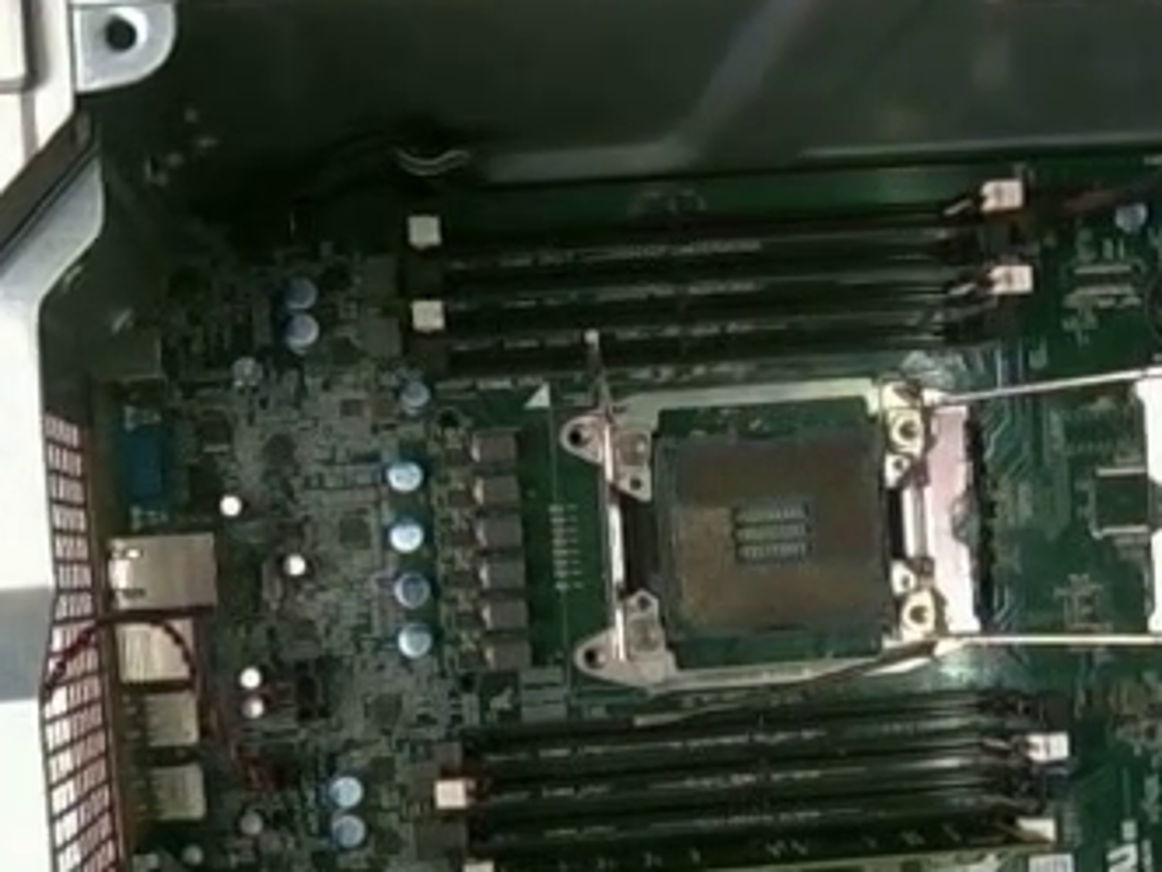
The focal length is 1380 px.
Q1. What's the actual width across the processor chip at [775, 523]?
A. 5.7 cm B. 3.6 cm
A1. A

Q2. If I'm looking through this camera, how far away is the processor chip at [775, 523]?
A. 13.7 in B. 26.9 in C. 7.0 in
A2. A

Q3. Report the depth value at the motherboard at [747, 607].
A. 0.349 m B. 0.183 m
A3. A

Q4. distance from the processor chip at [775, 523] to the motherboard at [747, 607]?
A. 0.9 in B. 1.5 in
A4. A

